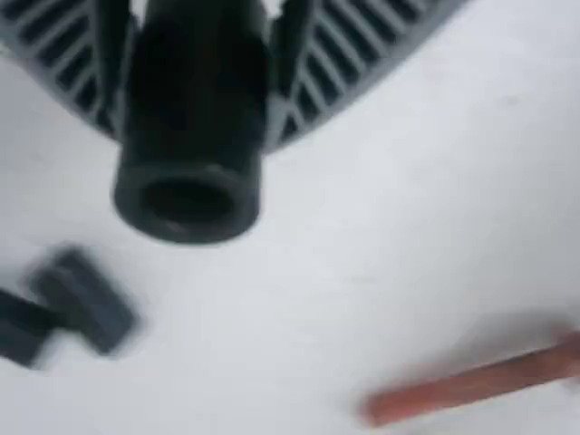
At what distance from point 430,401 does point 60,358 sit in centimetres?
18.8

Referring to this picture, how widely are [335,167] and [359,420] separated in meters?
0.14

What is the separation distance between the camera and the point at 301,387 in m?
0.20

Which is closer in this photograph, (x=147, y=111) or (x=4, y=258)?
(x=147, y=111)

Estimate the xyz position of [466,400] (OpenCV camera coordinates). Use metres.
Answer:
(0.076, 0.083, 0.187)

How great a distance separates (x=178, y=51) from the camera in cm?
8.5

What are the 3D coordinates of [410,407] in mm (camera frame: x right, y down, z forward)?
(51, 88, 190)

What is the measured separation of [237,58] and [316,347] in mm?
161

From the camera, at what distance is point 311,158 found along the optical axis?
0.812 ft

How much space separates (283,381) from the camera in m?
0.20

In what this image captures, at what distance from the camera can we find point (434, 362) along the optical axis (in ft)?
0.67

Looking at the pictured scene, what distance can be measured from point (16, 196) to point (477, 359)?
0.896 feet

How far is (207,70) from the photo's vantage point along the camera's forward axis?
8.3 cm

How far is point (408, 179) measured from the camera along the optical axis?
0.24m

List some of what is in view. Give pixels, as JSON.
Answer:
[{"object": "black sleeve", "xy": [188, 154]}]

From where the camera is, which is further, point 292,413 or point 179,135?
point 292,413

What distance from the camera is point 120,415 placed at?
200 mm
